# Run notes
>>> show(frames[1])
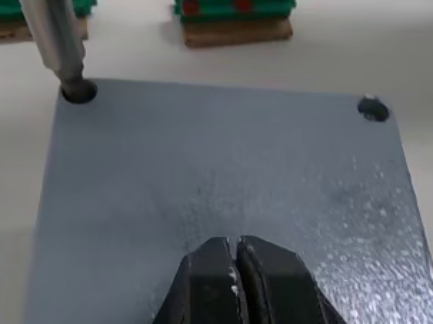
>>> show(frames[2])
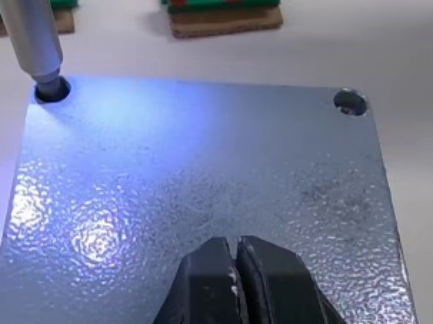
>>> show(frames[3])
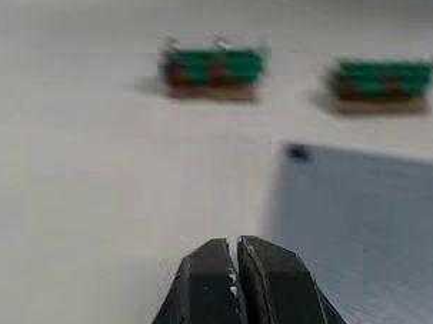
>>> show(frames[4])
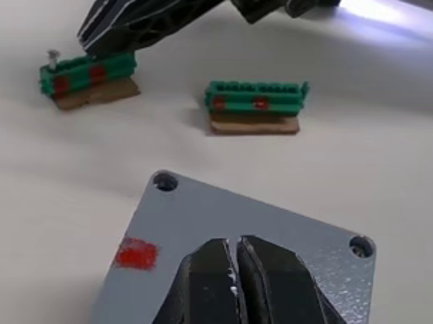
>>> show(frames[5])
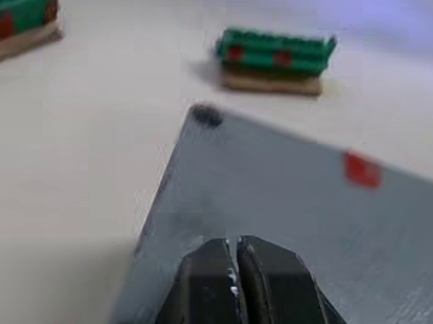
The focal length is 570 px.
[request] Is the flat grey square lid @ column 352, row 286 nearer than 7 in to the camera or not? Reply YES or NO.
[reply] YES.
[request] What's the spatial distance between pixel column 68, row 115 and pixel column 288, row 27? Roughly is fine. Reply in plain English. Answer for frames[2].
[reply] It's about 5 in.
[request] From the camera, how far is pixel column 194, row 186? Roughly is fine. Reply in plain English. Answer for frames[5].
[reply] Pixel column 194, row 186 sits about 5 in away.
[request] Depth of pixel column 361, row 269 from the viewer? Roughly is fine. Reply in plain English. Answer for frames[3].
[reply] Looks like 5 in.
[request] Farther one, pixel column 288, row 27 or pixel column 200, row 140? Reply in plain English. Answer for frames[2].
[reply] Pixel column 288, row 27 is more distant.
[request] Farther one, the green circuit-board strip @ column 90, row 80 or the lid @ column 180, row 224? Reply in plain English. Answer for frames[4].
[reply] The green circuit-board strip is deeper.
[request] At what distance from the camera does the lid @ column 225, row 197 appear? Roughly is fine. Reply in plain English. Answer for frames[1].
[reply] 4 in.
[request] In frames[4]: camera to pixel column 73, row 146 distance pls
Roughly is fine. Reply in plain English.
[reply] Close to 9 in.
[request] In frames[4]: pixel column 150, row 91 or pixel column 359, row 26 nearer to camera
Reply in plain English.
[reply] Pixel column 150, row 91.
